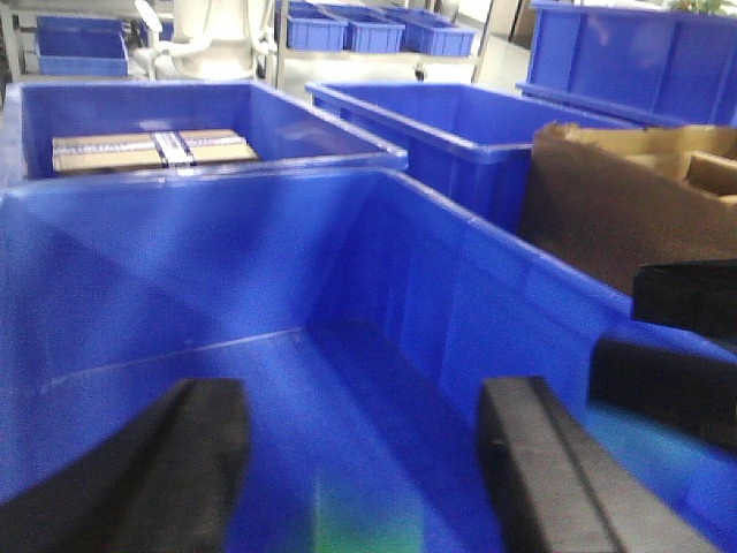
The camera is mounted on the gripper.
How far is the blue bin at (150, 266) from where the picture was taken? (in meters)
0.462 m
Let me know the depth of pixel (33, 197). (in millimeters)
408 mm
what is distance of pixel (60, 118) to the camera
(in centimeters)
80.9 cm
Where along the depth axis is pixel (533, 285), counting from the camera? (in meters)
0.382 m
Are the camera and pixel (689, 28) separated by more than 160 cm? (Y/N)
N
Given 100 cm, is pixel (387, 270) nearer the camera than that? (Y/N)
Y
